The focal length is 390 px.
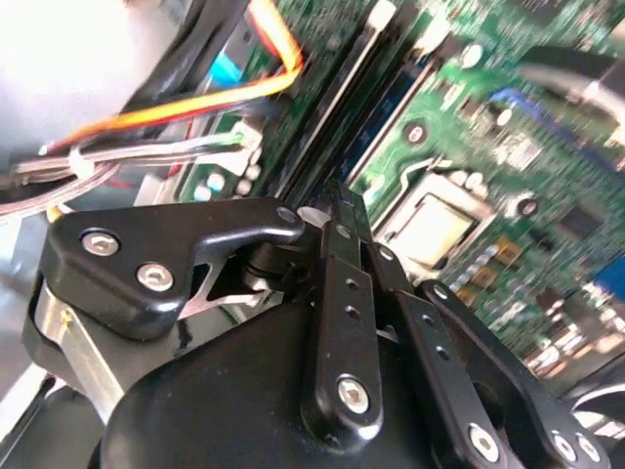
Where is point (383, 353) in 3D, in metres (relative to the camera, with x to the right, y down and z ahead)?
(0.016, 0.027, 0.086)

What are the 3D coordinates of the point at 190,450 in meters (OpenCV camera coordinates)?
(-0.016, 0.030, 0.052)

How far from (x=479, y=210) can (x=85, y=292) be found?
180 millimetres

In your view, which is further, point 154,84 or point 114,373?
point 154,84

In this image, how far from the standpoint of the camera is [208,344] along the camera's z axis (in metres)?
0.07

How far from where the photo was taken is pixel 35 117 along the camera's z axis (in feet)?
0.62

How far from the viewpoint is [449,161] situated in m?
0.19

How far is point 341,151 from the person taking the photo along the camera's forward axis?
175 millimetres

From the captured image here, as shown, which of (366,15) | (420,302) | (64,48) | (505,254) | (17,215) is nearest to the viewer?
(420,302)

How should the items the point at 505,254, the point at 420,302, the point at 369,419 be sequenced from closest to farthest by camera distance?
1. the point at 369,419
2. the point at 420,302
3. the point at 505,254

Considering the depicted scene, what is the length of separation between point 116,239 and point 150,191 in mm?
135

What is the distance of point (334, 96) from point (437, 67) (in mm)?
42

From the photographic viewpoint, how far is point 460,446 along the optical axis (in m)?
0.06

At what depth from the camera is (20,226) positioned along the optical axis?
15.6cm

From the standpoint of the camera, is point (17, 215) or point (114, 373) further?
point (17, 215)

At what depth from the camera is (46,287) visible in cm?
7.1

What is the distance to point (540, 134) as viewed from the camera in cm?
18.0

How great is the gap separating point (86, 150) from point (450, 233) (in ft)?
0.55

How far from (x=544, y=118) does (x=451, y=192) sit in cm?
5.2

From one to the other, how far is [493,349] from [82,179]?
142 mm

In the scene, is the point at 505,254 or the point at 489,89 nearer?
the point at 489,89

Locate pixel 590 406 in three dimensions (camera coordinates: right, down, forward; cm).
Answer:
(14.0, 8.8, 19.2)

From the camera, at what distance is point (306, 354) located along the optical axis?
76 mm
